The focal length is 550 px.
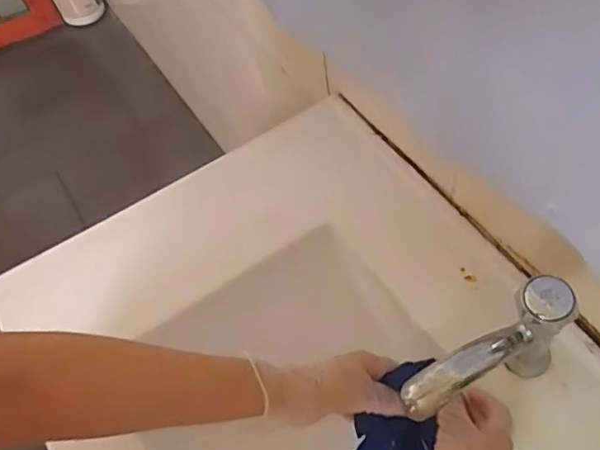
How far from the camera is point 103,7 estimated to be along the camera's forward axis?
7.589 feet

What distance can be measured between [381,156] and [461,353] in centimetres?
31.5

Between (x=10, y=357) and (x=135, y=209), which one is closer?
(x=10, y=357)

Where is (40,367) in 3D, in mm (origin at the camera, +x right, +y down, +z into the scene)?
(-155, 86, 351)

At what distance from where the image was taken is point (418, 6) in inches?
22.68

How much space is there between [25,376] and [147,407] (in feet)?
0.27

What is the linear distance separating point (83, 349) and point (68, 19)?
230.3 cm

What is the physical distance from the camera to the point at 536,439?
0.50 meters

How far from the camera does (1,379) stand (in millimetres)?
333

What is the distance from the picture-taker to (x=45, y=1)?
7.562ft

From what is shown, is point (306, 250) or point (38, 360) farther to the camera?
point (306, 250)

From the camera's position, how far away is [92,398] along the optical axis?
36.7cm

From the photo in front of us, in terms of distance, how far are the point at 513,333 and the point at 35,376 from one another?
0.34 metres

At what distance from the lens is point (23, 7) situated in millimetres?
2292

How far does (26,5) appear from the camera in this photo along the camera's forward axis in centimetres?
230.6

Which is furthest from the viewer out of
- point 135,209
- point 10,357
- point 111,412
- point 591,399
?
point 135,209

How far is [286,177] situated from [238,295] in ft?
0.56

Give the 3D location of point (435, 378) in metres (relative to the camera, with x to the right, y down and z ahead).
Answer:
(0.102, 0.116, 0.401)

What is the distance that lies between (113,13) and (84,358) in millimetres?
2264

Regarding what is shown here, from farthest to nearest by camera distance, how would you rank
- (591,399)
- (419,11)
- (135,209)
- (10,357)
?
(135,209) > (419,11) > (591,399) > (10,357)

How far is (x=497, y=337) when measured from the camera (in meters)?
0.42

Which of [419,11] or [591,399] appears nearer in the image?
[591,399]

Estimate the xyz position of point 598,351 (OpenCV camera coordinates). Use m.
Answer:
(0.281, 0.119, 0.481)
